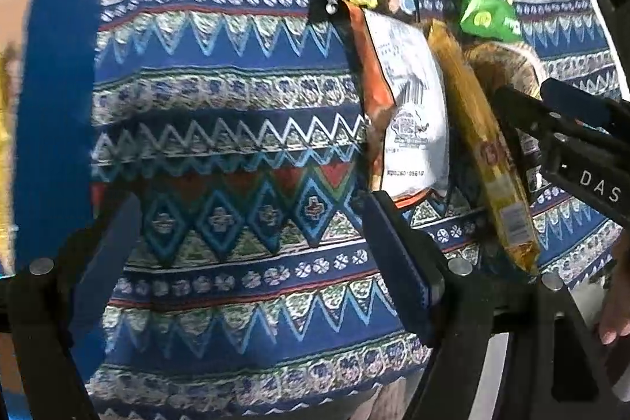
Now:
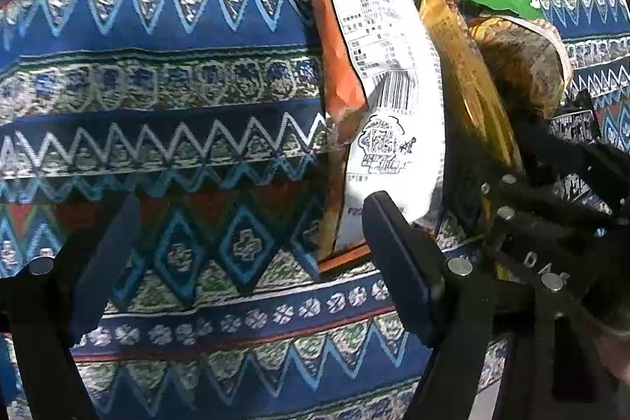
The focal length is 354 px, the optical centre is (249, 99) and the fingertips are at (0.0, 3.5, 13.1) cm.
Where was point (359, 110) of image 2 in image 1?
[389, 108]
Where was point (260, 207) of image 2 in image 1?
[322, 180]
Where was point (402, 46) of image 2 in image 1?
[417, 63]
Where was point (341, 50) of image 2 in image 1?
[376, 68]
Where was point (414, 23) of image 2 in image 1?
[424, 48]
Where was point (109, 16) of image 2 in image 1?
[209, 42]
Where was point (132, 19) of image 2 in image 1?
[227, 45]
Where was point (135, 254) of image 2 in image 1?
[237, 213]
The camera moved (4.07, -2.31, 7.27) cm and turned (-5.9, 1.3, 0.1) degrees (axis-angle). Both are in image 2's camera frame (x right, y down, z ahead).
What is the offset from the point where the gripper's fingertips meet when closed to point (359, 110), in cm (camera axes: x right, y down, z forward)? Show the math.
In image 1: (389, 108)
Lens distortion: small
Without the rotation = (389, 108) rotated by (5.9, -1.3, -0.1) degrees = (380, 71)
Parallax in y = 71 - 110 = -39 px
Pixels from centre = 71 - 99 = -28 px
Depth = (focal length · move down - pixels from centre · move ahead) / parallax = (354 · (-2.31) - (-28) · 7.27) / (-39) = (-817.74 - (-203.56)) / (-39) = -614.18 / (-39) = 15.7 cm
Right of the camera = (x - centre x) · depth / focal length = (359 - 249) · 15.7 / 354 = 4.9 cm
Down from the camera = (y - centre y) · depth / focal length = (110 - 99) · 15.7 / 354 = 0.5 cm
From the fingertips = (right, down, depth) - fingertips = (4.9, 0.5, 15.7) - (0.0, 3.5, 13.1) = (4.9, -3.0, 2.6) cm
Is that point where the fingertips would close? no
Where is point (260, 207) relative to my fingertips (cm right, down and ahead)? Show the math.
In image 1: (322, 180)
Lens distortion: small
Without the rotation = (322, 180) rotated by (5.9, -1.3, -0.1) degrees = (313, 142)
Parallax in y = 142 - 207 = -65 px
Pixels from centre = 142 - 99 = 43 px
Depth = (focal length · move down - pixels from centre · move ahead) / parallax = (354 · (-2.31) - 43 · 7.27) / (-65) = (-817.74 - 312.61) / (-65) = -1130.35 / (-65) = 17.4 cm
Right of the camera = (x - centre x) · depth / focal length = (260 - 249) · 17.4 / 354 = 0.5 cm
Down from the camera = (y - centre y) · depth / focal length = (207 - 99) · 17.4 / 354 = 5.3 cm
From the fingertips = (right, down, depth) - fingertips = (0.5, 5.3, 17.4) - (0.0, 3.5, 13.1) = (0.5, 1.8, 4.3) cm
Is that point where the fingertips would close? no
